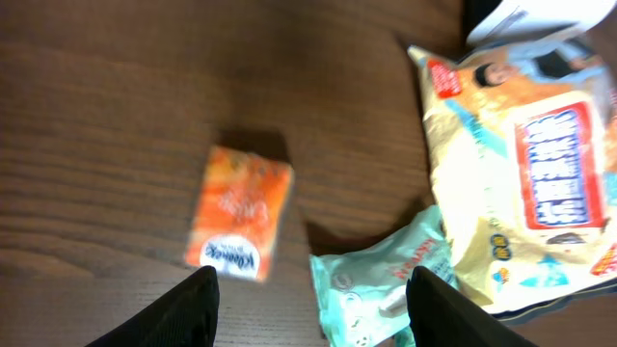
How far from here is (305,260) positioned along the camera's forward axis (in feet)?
0.748

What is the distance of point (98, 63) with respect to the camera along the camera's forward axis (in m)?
0.200

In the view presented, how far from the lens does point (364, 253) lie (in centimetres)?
22.6

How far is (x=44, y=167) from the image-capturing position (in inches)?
7.61

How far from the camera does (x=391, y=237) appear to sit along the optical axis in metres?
0.233

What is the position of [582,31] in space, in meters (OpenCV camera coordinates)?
(0.194, -0.102, 0.221)

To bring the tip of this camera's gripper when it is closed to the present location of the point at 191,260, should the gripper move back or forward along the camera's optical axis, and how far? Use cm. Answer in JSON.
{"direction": "forward", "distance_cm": 9.2}

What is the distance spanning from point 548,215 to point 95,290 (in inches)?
11.94

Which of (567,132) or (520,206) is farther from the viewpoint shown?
(520,206)

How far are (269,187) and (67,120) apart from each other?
136 millimetres

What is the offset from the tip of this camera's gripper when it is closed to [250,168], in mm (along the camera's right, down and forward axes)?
(-36, -37, 95)

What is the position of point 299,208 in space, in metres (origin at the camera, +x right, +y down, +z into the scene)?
(-0.008, 0.025, 0.227)

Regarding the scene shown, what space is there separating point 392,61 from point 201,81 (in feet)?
0.473

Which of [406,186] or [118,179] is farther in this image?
[406,186]

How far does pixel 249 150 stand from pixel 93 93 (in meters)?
0.105

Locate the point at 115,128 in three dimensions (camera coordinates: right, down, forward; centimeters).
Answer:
(-12.7, -3.0, 20.2)

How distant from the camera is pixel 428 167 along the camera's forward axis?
0.821 ft

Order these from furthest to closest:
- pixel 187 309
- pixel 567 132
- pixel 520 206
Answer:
pixel 520 206, pixel 567 132, pixel 187 309

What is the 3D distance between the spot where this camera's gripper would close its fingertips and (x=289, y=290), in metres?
0.140

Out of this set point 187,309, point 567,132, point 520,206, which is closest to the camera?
point 187,309

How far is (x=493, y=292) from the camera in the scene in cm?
21.3

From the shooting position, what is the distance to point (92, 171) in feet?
0.653

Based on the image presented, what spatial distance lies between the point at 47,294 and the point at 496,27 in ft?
1.165

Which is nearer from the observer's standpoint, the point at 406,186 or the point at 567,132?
the point at 567,132

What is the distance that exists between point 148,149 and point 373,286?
0.172m

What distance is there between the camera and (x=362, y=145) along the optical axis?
0.781 ft

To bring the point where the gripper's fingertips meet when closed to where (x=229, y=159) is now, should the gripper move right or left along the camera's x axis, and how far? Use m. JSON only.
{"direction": "left", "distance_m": 0.048}
